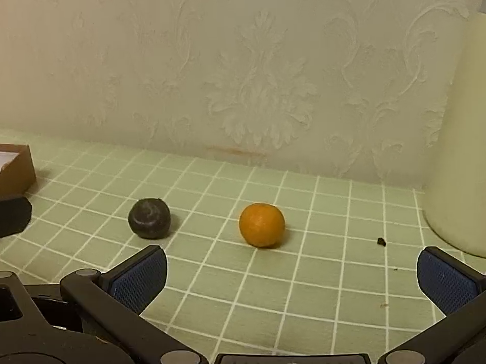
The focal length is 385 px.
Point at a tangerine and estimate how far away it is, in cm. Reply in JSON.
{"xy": [261, 225], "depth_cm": 32.4}
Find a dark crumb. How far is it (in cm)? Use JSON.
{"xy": [380, 242], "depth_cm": 35.3}
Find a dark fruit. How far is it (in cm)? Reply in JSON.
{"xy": [148, 217], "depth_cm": 32.7}
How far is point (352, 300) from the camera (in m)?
0.28
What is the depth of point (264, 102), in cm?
46.3
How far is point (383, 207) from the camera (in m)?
0.41
